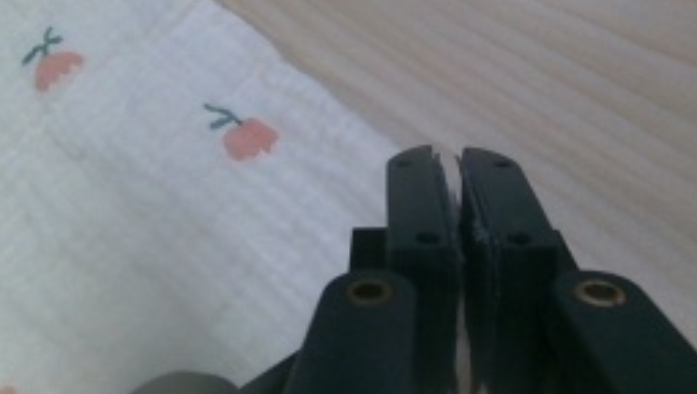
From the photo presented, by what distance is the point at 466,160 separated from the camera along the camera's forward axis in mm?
101

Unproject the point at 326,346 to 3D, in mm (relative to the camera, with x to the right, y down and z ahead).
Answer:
(-2, 15, 62)

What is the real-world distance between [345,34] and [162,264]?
0.08 metres

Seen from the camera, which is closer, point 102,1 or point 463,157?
point 463,157

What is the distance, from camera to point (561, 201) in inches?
5.13

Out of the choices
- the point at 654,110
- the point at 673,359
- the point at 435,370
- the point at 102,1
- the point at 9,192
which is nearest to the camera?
the point at 673,359

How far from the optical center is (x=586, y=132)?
0.446 ft

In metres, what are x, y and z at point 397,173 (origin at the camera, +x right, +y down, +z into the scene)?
(0.008, -0.004, 0.096)

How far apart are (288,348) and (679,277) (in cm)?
8.0

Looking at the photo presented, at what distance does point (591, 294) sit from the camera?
69 millimetres

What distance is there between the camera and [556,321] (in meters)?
0.07

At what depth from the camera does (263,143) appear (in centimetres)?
16.2

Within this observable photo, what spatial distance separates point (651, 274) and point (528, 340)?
5.7cm

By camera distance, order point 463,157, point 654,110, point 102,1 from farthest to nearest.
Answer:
point 102,1 → point 654,110 → point 463,157

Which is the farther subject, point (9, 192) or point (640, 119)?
point (9, 192)

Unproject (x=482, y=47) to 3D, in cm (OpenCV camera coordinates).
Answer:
(3.6, -4.0, 15.6)

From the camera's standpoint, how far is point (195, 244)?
0.15 m

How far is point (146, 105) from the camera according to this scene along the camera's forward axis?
0.593ft

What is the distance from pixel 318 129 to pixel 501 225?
0.09 m

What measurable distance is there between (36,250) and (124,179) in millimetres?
29

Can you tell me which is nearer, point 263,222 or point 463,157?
point 463,157

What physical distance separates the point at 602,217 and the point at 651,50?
4.8 centimetres

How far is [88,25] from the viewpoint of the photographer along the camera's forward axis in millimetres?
208
